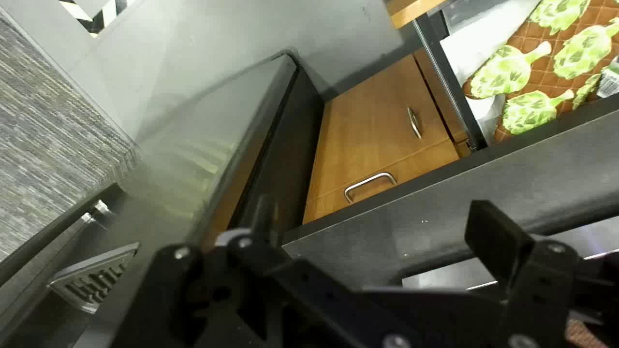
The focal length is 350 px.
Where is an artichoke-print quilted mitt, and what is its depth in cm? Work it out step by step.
Location: (501, 78)
Endpoints: (494, 53), (526, 82)
Apparent size = sqrt((526 - 494)^2 + (82 - 53)^2) = 43 px
Real size ≈ 6.6 cm
Depth = focal length * real size / apparent size = 350 * 6.6 / 43 = 53.7 cm
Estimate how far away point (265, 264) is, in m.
0.102
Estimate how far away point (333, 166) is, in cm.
89.5
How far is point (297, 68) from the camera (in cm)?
128.7
